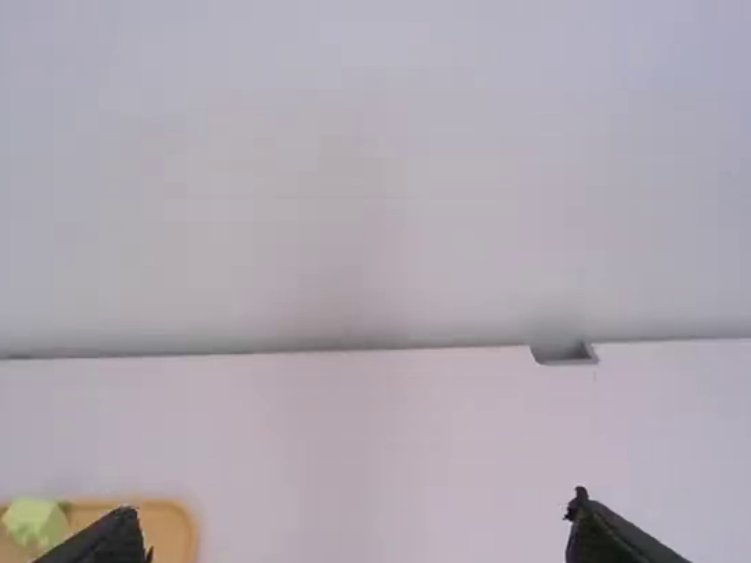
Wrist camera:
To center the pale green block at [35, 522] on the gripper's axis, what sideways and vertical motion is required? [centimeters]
22.6cm left and 21.2cm down

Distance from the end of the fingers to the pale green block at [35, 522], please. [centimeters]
37.6cm

